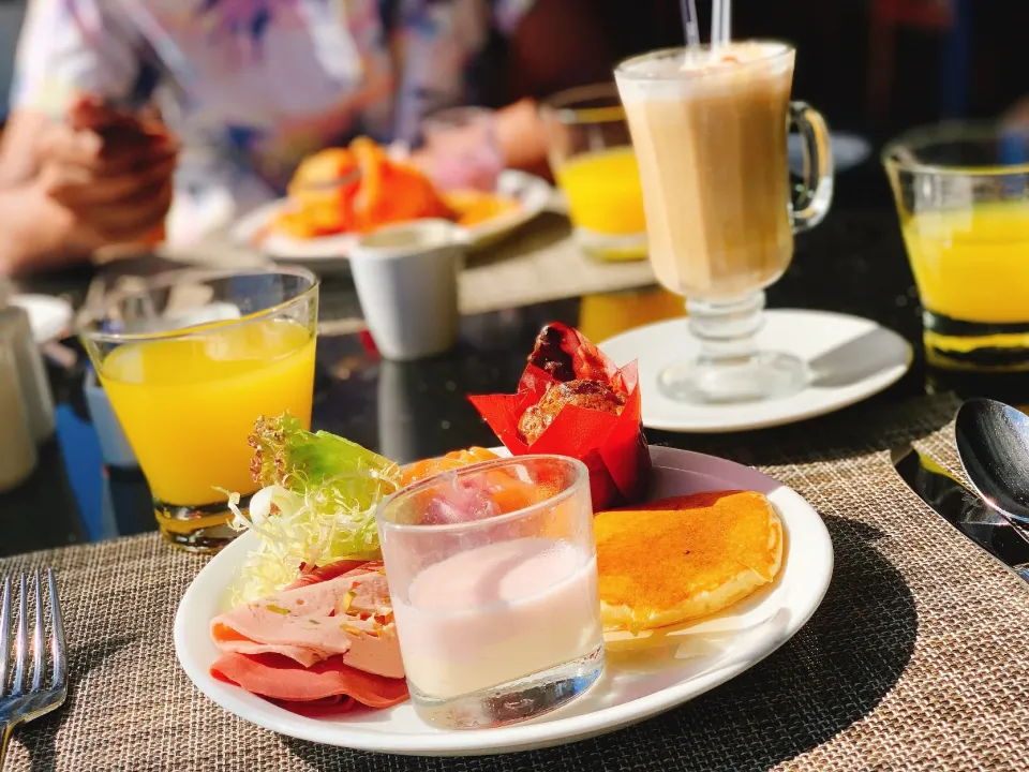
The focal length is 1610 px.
| the glass of orange juice at (x=203, y=381) breadth | 9.0 cm. |
| breadth of the glass of yogurt at (x=495, y=589) | 6.3 cm. |
| the tall glass mug at (x=725, y=202) maximum length | 15.9 cm. |
| the sliced ham at (x=310, y=681) / the tall glass mug at (x=725, y=202) distance | 32.5 cm. |
